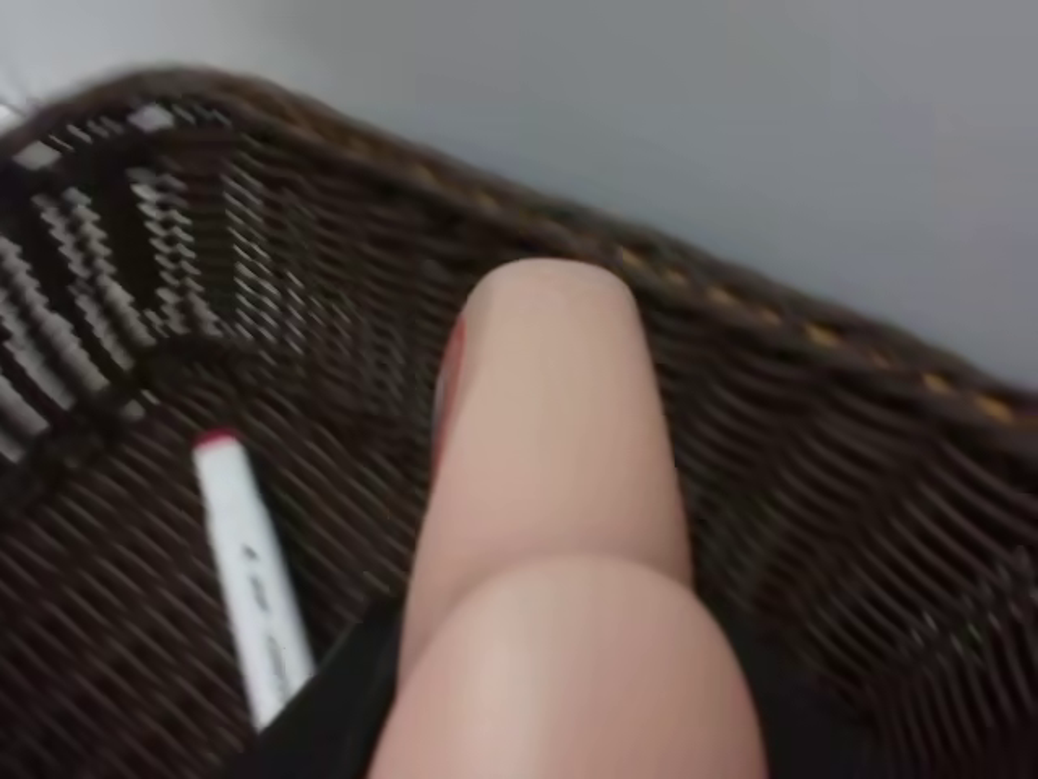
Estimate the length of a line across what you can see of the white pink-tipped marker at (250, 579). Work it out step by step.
Physical size ~ 1.7 cm
Edges: (221, 587), (287, 571)
Apparent size = sqrt((287 - 221)**2 + (587 - 571)**2) = 68 px
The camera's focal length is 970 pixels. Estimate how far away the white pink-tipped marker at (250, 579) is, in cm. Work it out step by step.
Distance = focal length * physical size / apparent size = 970 * 1.7 / 68 = 24.2 cm
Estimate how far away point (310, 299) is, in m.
0.28
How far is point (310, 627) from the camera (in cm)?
25.7
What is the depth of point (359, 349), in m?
0.28
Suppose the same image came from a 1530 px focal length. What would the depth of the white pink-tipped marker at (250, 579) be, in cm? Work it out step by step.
Distance = focal length * physical size / apparent size = 1530 * 1.7 / 68 = 38.2 cm
